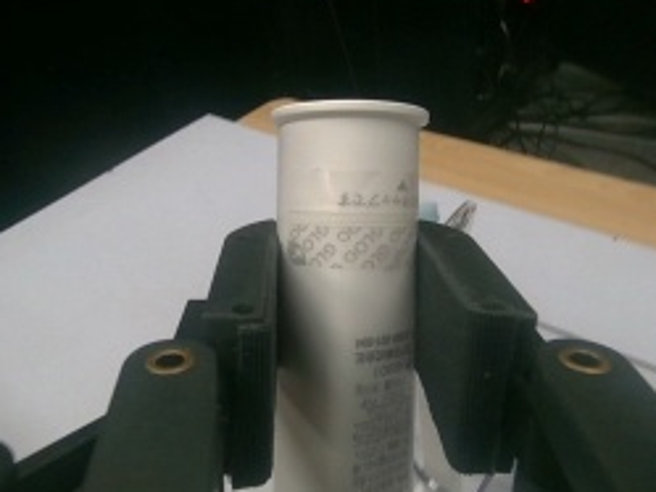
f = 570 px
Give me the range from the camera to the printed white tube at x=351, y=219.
8.2cm
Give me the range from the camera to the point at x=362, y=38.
146.6cm
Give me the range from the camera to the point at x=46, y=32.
97.9cm
